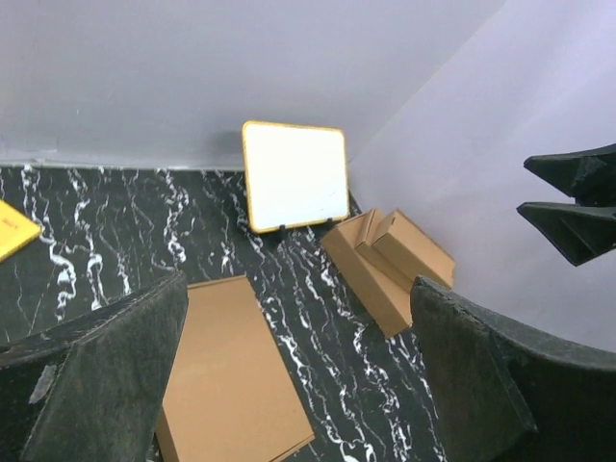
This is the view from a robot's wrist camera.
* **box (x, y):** column 231, row 375
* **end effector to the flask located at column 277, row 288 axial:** no flask visible
